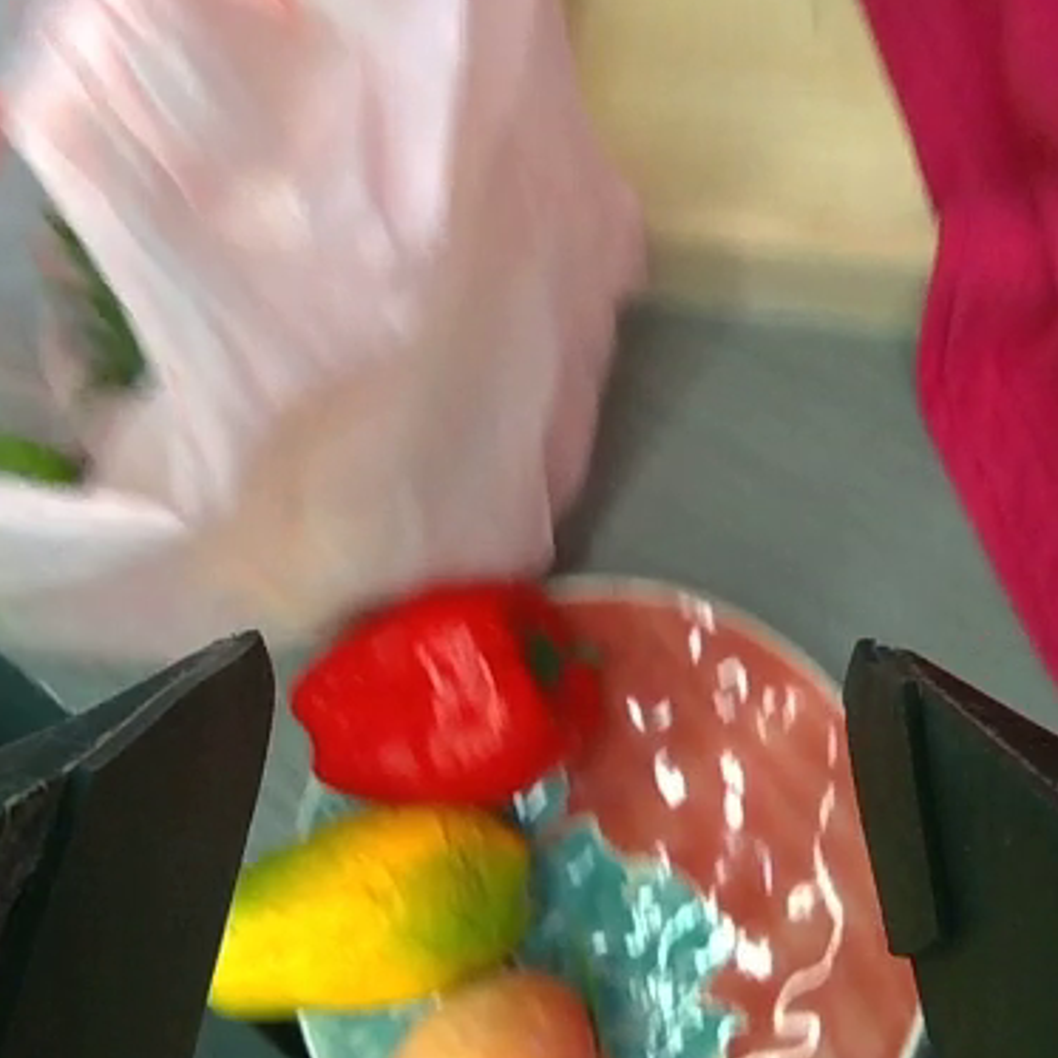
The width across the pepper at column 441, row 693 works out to 9.3 centimetres.
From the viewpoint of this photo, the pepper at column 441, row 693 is 33.5 centimetres away.
